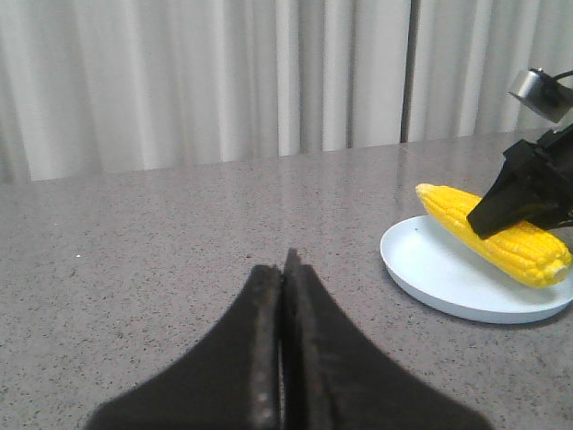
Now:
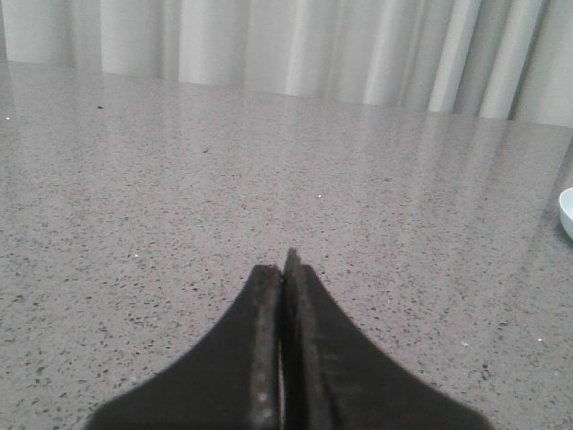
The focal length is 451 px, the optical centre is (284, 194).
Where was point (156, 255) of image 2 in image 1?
[43, 426]
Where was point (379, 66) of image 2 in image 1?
[226, 127]
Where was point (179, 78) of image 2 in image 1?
[30, 177]
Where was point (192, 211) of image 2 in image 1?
[71, 358]
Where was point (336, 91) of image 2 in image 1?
[194, 155]
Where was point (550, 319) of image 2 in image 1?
hidden
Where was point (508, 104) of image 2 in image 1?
[343, 135]
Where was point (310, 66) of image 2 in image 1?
[163, 139]
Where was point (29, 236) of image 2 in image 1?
out of view
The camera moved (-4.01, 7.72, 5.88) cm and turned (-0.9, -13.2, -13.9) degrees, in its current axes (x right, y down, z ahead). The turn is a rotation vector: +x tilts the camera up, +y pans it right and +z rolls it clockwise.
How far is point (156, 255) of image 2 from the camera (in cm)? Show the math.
Same point in image 1: (43, 426)
Lens distortion: small
With the camera's turn undone = (43, 426) rotated by (0.9, 13.2, 13.9) degrees = (123, 349)
Parallax in y = 349 - 255 = 94 px
Pixels from centre = 349 - 194 = 155 px
Depth = (focal length × move down - pixels from centre × move ahead) / parallax = (451 × 7.72 - 155 × 5.88) / 94 = (3481.72 - 911.4) / 94 = 2570.32 / 94 = 27.3 cm
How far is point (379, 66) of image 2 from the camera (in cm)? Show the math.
Same point in image 1: (226, 127)
Lens distortion: small
With the camera's turn undone = (226, 127) rotated by (0.9, 13.2, 13.9) degrees = (348, 120)
Parallax in y = 120 - 66 = 54 px
Pixels from centre = 120 - 194 = -74 px
Depth = (focal length × move down - pixels from centre × move ahead) / parallax = (451 × 7.72 - (-74) × 5.88) / 54 = (3481.72 - (-435.12)) / 54 = 3916.84 / 54 = 72.5 cm
